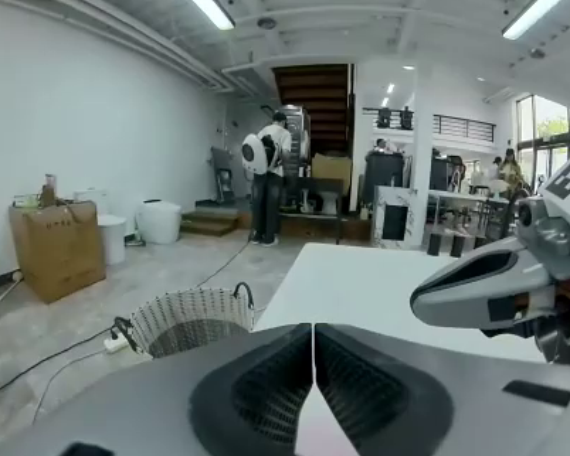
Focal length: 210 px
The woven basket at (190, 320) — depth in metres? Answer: 0.80 m
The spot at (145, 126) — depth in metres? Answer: 2.51 m
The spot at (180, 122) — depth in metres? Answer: 3.13 m
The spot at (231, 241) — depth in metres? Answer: 2.77 m
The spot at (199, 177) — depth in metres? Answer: 3.80 m
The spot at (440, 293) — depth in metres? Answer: 0.12 m
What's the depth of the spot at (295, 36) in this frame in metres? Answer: 2.39 m
